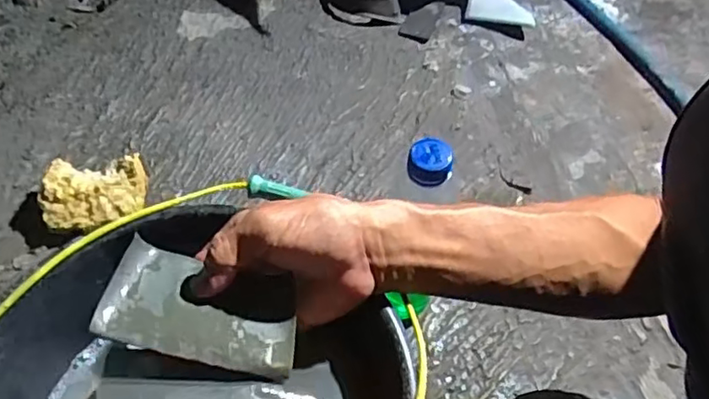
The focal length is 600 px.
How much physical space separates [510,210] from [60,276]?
30.9 centimetres

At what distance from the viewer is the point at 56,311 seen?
408mm

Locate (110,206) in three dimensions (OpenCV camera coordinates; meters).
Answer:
(-0.269, 0.007, 0.648)

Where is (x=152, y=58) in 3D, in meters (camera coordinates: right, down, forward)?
(-0.285, -0.199, 0.827)

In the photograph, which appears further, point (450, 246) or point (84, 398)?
point (84, 398)

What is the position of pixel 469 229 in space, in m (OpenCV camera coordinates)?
(0.075, 0.019, 0.391)

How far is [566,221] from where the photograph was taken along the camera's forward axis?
41.3 centimetres

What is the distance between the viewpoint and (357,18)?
0.880 meters

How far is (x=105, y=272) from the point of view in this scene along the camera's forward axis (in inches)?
16.76

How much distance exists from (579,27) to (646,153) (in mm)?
252

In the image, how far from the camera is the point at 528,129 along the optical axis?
763 mm

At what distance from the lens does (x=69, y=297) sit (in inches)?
16.22

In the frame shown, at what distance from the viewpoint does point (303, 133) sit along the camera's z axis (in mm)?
752

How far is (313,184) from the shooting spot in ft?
2.311

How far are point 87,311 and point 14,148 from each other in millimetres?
387

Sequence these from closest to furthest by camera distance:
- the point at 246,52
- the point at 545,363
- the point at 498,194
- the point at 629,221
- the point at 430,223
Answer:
1. the point at 430,223
2. the point at 629,221
3. the point at 545,363
4. the point at 498,194
5. the point at 246,52

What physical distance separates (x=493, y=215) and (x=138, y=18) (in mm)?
702

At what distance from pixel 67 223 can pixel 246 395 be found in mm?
394

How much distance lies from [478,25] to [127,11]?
0.532 m

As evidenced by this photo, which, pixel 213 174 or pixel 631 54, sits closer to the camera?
pixel 213 174

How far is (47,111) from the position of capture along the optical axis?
760 millimetres

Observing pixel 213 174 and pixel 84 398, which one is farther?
pixel 213 174

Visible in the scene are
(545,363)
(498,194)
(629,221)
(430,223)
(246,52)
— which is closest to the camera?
(430,223)
